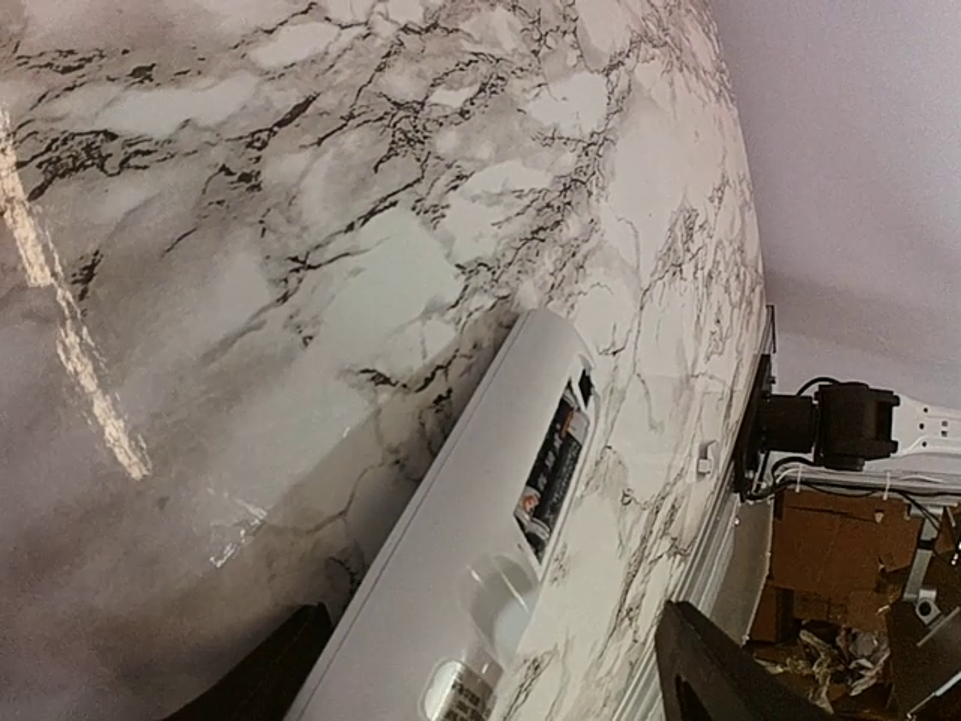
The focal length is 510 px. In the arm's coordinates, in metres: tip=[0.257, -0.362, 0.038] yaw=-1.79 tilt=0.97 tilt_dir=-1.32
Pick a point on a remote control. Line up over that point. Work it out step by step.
Remote control: pixel (466, 555)
Going straight down, the gripper lands at: (391, 591)
Offset right in the image ≈ -0.003 m
Offset up in the image ≈ 0.019 m
Image right, in the arm's axes = (cos(yaw), sin(yaw)) = (cos(-1.79), sin(-1.79)) = (-0.217, -0.976)
Image up, in the arm's axes = (-sin(yaw), cos(yaw)) = (0.976, -0.217)
Move = offset right × image right + offset up × image up = -0.003 × (-0.217, -0.976) + 0.019 × (0.976, -0.217) = (0.019, -0.001) m
Target = tip + move = (0.257, -0.362) + (0.019, -0.001) = (0.276, -0.363) m
Distance to move = √(0.019² + (-0.001)²) = 0.019 m
Lined up to begin with (within 0.02 m)? 0.019 < 0.02, so yes
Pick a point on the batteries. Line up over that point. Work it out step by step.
Batteries: pixel (553, 470)
Going straight down, the gripper lands at: (391, 591)
Offset right in the image ≈ 0.031 m
Offset up in the image ≈ 0.028 m
Image right, in the arm's axes = (cos(yaw), sin(yaw)) = (cos(-1.79), sin(-1.79)) = (-0.217, -0.976)
Image up, in the arm's axes = (-sin(yaw), cos(yaw)) = (0.976, -0.217)
Move = offset right × image right + offset up × image up = 0.031 × (-0.217, -0.976) + 0.028 × (0.976, -0.217) = (0.021, -0.036) m
Target = tip + move = (0.257, -0.362) + (0.021, -0.036) = (0.278, -0.398) m
Distance to move = √(0.021² + (-0.036)²) = 0.042 m
Lined up to begin with (within 0.02 m)? 0.042 ≥ 0.02, so no
